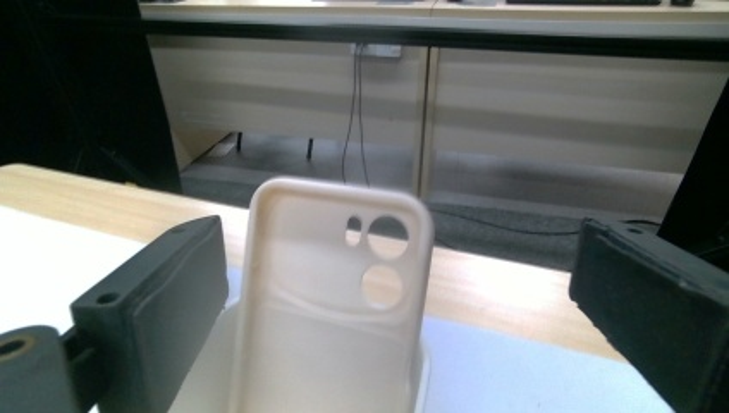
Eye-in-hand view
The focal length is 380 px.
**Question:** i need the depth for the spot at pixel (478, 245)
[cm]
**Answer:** 140.3 cm

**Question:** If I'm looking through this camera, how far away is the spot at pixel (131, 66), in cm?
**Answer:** 114.8 cm

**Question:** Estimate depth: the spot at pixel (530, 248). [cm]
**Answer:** 138.1 cm

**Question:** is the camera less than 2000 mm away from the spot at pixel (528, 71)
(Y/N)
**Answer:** Y

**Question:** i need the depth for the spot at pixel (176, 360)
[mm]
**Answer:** 71 mm

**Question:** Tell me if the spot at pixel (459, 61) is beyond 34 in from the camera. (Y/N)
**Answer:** Y

